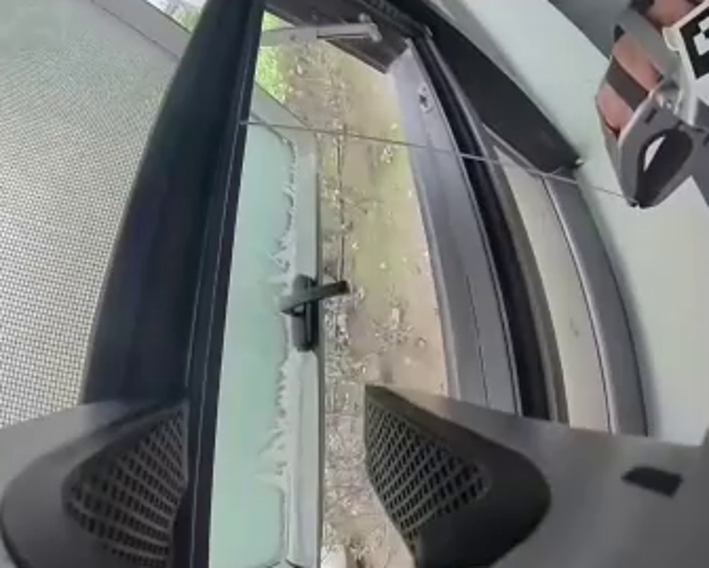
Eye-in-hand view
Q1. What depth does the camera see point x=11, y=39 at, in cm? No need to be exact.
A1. Close to 17 centimeters.

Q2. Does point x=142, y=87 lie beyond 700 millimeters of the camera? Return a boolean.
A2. false

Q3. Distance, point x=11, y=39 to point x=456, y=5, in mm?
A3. They're about 1842 millimeters apart.

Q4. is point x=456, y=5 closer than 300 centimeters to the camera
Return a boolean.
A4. true

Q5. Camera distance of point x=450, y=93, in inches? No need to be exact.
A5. 16 inches or so.

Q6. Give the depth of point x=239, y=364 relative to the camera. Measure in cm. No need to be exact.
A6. Approximately 40 centimeters.

